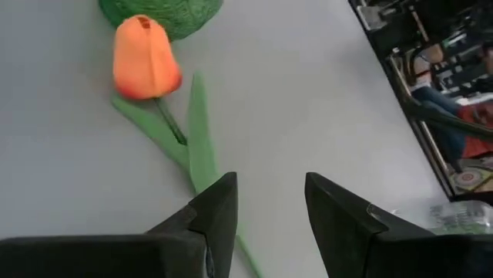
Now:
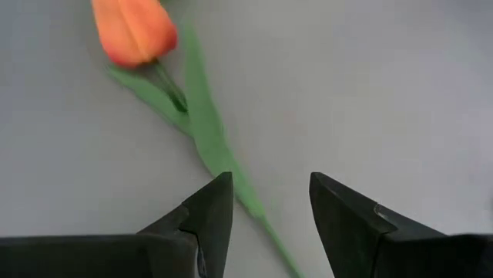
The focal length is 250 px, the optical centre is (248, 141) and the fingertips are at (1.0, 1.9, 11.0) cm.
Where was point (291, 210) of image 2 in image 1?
[262, 231]
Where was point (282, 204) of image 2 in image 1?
[255, 226]
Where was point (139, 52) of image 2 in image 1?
[155, 89]
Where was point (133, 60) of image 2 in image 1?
[147, 95]
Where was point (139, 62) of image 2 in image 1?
[151, 97]
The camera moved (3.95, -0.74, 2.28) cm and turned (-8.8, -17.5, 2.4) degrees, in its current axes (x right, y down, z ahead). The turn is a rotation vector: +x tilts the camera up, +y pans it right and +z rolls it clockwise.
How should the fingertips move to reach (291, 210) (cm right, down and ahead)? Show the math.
In image 1: (262, 231)
Lens distortion: small
With the camera's turn undone = (262, 231) rotated by (8.8, 17.5, -2.4) degrees = (343, 192)
Parallax in x = 343 - 291 = 52 px
Pixels from centre = 343 - 248 = 95 px
Depth = (focal length * move right - pixels from centre * move ahead) / parallax = (250 * 3.95 - 95 * 2.28) / 52 = (987.5 - 216.6) / 52 = 770.9 / 52 = 14.8 cm
Right of the camera = (x - centre x) * depth / focal length = (291 - 248) * 14.8 / 250 = 2.5 cm
Down from the camera = (y - centre y) * depth / focal length = (210 - 141) * 14.8 / 250 = 4.1 cm
Offset = (right, down, depth) - fingertips = (2.5, 4.1, 14.8) - (1.0, 1.9, 11.0) = (1.5, 2.2, 3.8) cm
If I closed now, would that point be between the fingertips? no
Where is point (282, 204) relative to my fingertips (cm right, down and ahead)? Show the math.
In image 1: (255, 226)
Lens distortion: small
With the camera's turn undone = (255, 226) rotated by (8.8, 17.5, -2.4) degrees = (336, 186)
Parallax in x = 336 - 282 = 54 px
Pixels from centre = 336 - 248 = 88 px
Depth = (focal length * move right - pixels from centre * move ahead) / parallax = (250 * 3.95 - 88 * 2.28) / 54 = (987.5 - 200.64) / 54 = 786.86 / 54 = 14.6 cm
Right of the camera = (x - centre x) * depth / focal length = (282 - 248) * 14.6 / 250 = 2.0 cm
Down from the camera = (y - centre y) * depth / focal length = (204 - 141) * 14.6 / 250 = 3.7 cm
Offset = (right, down, depth) - fingertips = (2.0, 3.7, 14.6) - (1.0, 1.9, 11.0) = (1.0, 1.8, 3.6) cm
If I closed now, would that point be between the fingertips? no
